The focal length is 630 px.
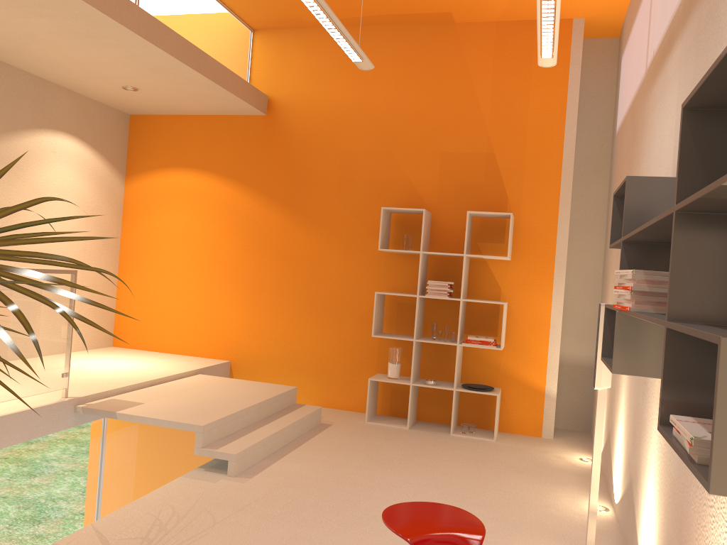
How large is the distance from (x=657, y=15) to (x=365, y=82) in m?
3.09

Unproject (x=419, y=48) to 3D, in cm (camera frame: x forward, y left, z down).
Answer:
(615, -55, -219)

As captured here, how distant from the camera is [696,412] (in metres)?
1.49

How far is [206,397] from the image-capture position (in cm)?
499

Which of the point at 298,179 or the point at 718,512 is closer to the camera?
the point at 718,512

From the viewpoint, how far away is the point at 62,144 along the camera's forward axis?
6.10m

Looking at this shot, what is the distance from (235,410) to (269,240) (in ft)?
7.64

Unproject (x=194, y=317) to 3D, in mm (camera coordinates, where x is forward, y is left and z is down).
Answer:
(6759, 1818, 484)

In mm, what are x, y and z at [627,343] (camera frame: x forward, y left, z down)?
(2488, -1045, 282)

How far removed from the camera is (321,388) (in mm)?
6348

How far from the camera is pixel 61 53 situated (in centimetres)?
503

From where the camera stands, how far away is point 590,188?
6.16 meters

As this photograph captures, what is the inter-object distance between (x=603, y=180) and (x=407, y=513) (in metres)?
4.63

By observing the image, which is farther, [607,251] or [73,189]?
[73,189]

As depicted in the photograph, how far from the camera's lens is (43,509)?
4.26 meters

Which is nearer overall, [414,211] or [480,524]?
[480,524]

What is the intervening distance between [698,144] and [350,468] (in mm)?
3511

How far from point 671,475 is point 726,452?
5.37ft

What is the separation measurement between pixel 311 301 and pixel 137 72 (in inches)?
104

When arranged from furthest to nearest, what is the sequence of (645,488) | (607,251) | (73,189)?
1. (73,189)
2. (607,251)
3. (645,488)

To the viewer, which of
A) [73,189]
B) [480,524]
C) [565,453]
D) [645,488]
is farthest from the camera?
[73,189]

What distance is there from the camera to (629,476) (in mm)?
3507

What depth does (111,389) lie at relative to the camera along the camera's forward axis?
481 centimetres
